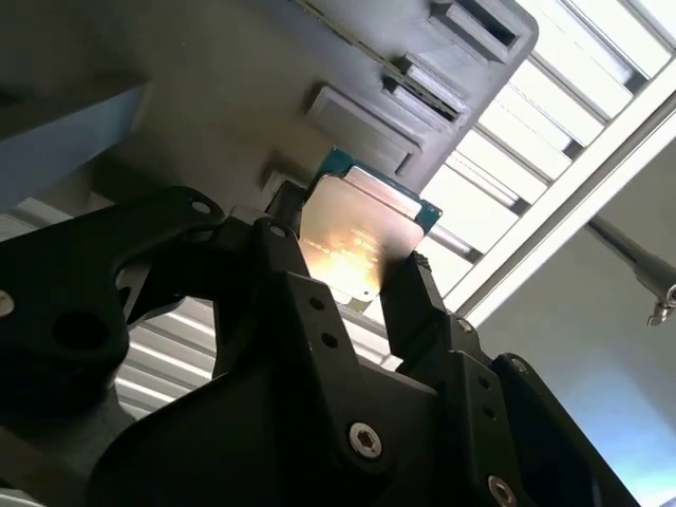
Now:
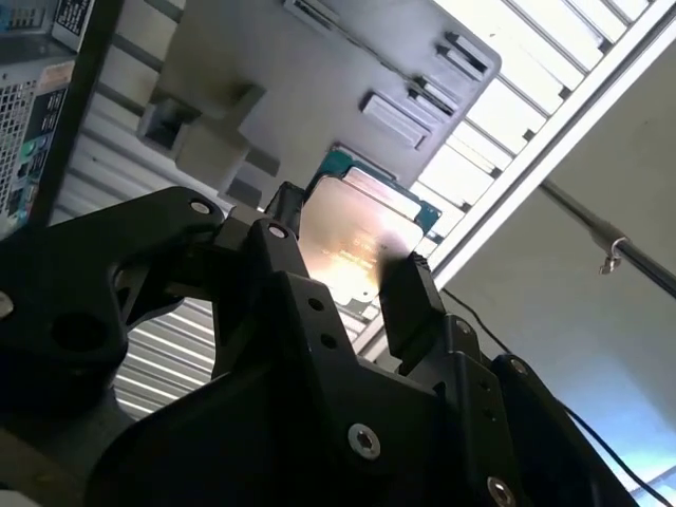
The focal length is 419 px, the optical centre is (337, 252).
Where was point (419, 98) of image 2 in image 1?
[400, 92]
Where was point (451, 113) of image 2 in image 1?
[454, 117]
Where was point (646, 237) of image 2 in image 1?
[667, 248]
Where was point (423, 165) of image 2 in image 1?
hidden
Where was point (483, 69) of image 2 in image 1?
[509, 40]
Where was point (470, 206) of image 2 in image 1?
[481, 254]
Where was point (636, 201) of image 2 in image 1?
[657, 209]
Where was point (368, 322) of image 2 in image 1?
hidden
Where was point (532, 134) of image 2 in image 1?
[579, 150]
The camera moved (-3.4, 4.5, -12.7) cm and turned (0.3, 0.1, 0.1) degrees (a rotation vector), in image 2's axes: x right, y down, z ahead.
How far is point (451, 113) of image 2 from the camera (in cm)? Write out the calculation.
Match in image 1: (454, 117)
Lens distortion: small
Without the rotation = (454, 117) rotated by (-0.3, -0.1, -0.1) degrees = (453, 119)
Disparity in y = 119 − 113 = 6 px, too small to triangulate
Estimated depth ≈ 31.4 cm
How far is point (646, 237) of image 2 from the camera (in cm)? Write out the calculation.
Match in image 1: (667, 248)
Lens distortion: small
Without the rotation = (667, 248) rotated by (-0.3, -0.1, -0.1) degrees = (666, 250)
Disparity in x = 666 − 646 = 20 px
Pixels from centre = 666 − 337 = 329 px
Depth = (focal length × move right − pixels from centre × move ahead) ÷ disparity = (419 × (-3.4) − 329 × (-12.7)) ÷ 20 = (-1424.6 − (-4178.3)) ÷ 20 = 2753.7 ÷ 20 = 137.7 cm
